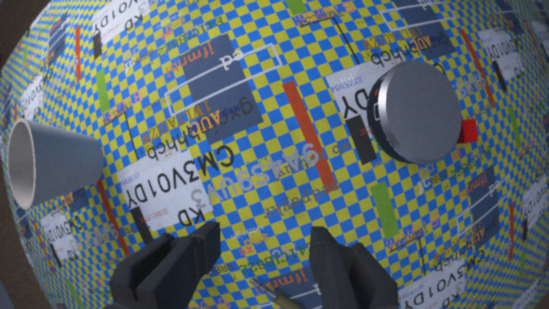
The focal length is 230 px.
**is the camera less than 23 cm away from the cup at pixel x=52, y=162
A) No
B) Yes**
B

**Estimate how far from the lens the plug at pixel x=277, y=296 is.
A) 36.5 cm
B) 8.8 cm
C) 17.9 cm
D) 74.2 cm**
C

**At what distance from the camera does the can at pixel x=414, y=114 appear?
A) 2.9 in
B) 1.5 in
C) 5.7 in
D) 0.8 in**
C

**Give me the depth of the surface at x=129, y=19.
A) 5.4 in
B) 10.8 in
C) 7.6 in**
C

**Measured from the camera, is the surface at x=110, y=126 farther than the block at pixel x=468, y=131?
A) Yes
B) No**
A

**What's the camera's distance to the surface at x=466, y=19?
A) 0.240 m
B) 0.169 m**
B

